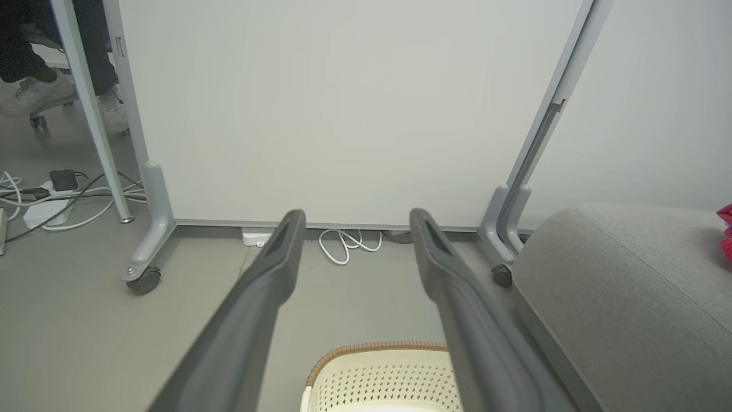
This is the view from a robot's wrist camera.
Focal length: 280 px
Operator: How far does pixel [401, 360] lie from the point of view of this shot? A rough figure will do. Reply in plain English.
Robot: 451 mm from the camera.
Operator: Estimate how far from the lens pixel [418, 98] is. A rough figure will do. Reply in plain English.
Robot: Roughly 669 mm from the viewpoint.
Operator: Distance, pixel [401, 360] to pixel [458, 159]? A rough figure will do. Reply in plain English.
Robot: It's about 532 mm.
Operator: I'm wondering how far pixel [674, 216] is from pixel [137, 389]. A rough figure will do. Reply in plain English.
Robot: It comes to 1065 mm.
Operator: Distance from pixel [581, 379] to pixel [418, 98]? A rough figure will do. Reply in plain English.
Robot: Around 643 mm.
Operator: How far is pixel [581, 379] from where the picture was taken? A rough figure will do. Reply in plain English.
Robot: Looks like 467 mm.
